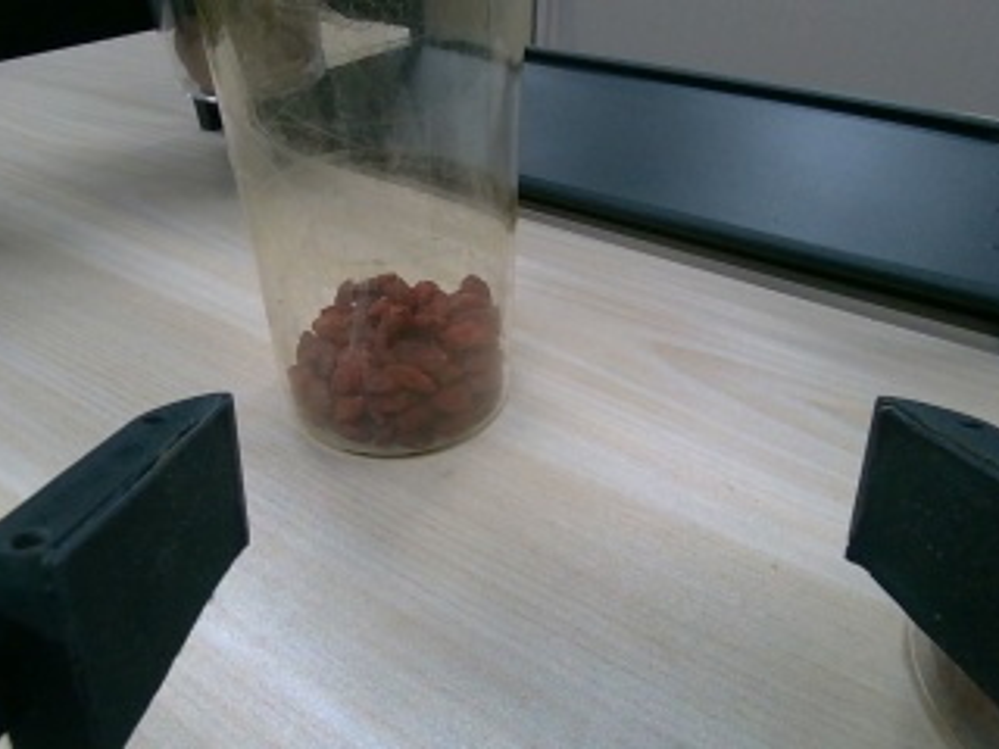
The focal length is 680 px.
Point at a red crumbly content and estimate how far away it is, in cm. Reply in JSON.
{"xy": [394, 372], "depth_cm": 16.4}
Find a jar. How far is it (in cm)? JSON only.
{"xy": [366, 85], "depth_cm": 12.7}
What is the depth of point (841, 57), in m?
1.42
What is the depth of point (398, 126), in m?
0.13
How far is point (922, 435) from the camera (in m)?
0.08
